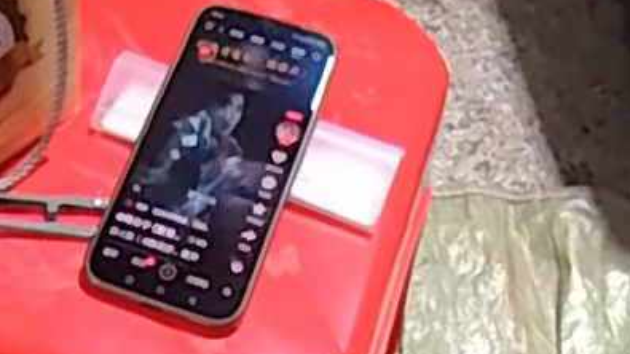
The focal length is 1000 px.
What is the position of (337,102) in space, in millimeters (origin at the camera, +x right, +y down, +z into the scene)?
(11, -39, 529)

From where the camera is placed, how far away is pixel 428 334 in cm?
100.9

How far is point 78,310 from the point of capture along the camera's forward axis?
0.438 metres

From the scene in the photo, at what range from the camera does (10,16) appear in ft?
1.343

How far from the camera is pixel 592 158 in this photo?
1.205 m

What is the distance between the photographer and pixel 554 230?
3.578 feet

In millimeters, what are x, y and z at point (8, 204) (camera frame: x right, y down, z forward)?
(-143, 13, 456)

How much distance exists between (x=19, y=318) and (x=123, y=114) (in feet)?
0.399

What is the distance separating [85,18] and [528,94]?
79.5 cm

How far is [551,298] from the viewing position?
1.048 metres

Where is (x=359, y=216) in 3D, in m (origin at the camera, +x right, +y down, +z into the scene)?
(0.021, 0.019, 0.483)

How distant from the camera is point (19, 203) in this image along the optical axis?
1.502ft

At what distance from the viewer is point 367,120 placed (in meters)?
0.540

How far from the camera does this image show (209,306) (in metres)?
0.437
